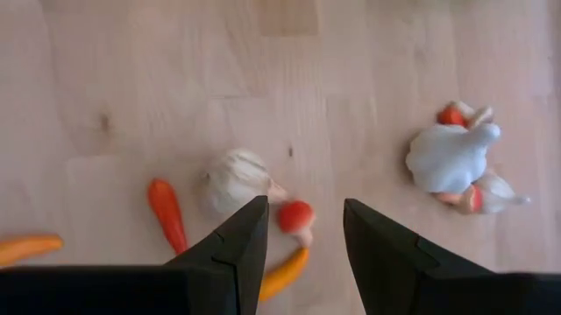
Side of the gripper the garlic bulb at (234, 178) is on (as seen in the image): left
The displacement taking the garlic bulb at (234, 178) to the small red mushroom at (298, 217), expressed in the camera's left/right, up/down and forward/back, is 4 cm right, 3 cm down and 3 cm forward.
